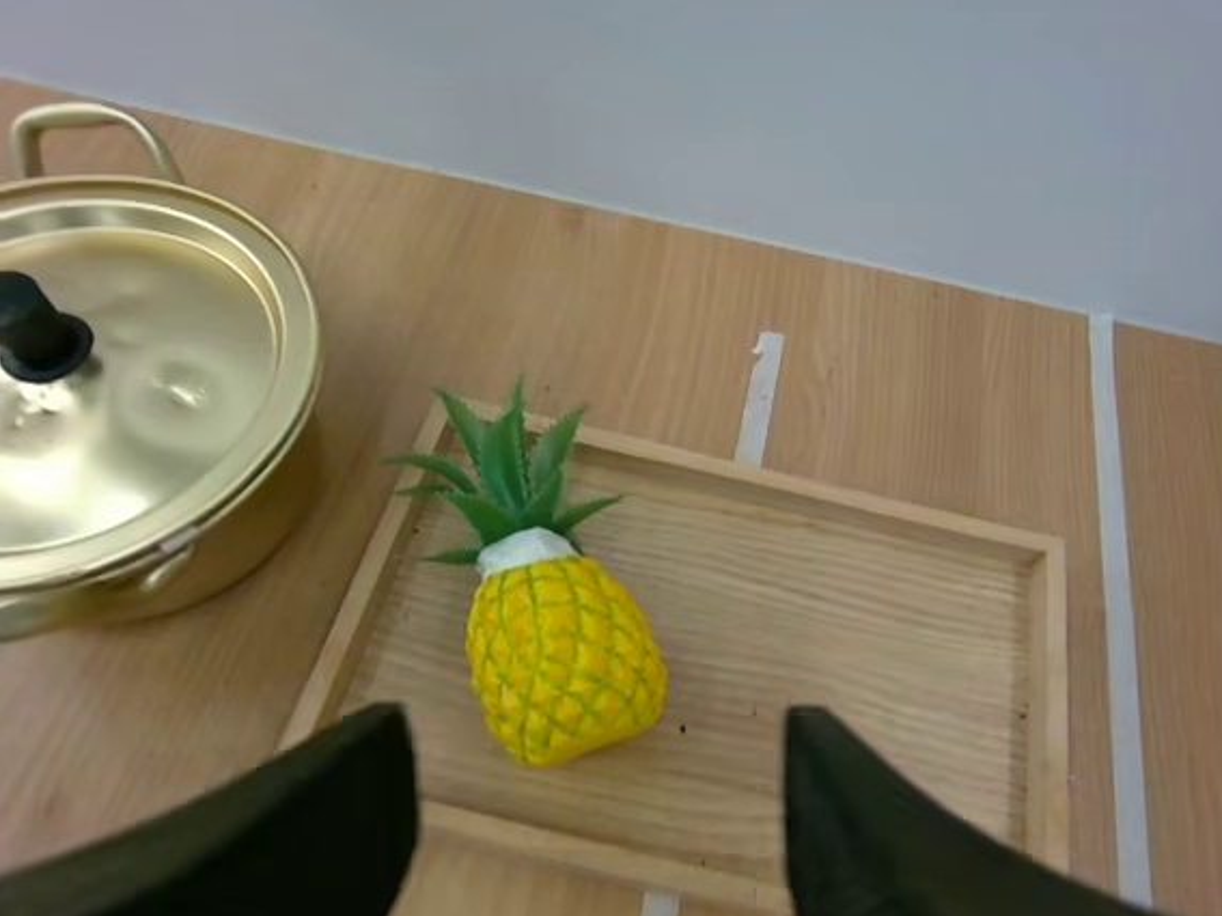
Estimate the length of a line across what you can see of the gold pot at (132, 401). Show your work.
Physical size ≈ 18.0 cm
Edges: (160, 143), (160, 615)
Apparent size = 615 − 143 = 472 px
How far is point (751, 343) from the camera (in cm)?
39.8
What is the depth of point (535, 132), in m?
0.40
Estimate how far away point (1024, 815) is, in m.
0.30
